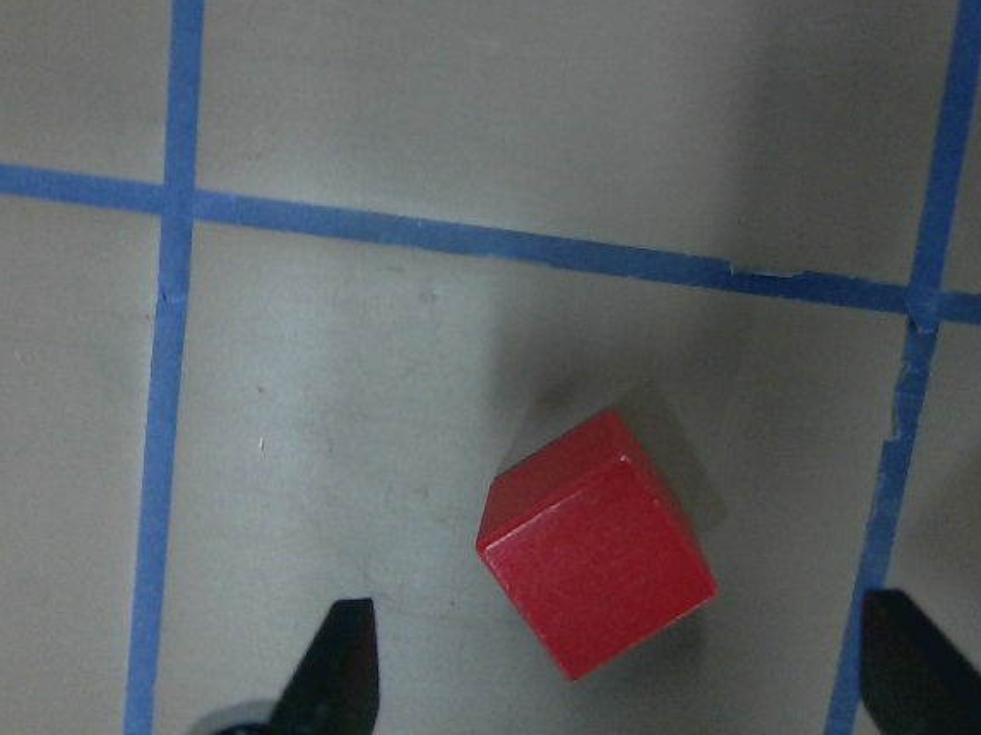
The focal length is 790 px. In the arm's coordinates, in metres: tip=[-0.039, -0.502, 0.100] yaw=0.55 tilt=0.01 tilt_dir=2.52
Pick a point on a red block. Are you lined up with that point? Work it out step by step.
Red block: at (586, 537)
Spot straight below the gripper: (600, 524)
Gap right in the picture ≈ -0.003 m
Gap up in the picture ≈ -0.004 m
Picture right, in the arm's axes = (cos(yaw), sin(yaw)) = (cos(0.55), sin(0.55)) = (0.853, 0.523)
Picture up, in the arm's axes = (-sin(yaw), cos(yaw)) = (-0.523, 0.853)
Move = gap right * picture right + gap up * picture up = -0.003 * (0.853, 0.523) + (-0.004) * (-0.523, 0.853) = (0.000, -0.005) m
Target = tip + move = (-0.039, -0.502) + (0.000, -0.005) = (-0.039, -0.507) m
Length of the move = sqrt(0.000^2 + (-0.005)^2) = 0.005 m
Lined up (within 0.02 m)? 0.005 < 0.02, so yes
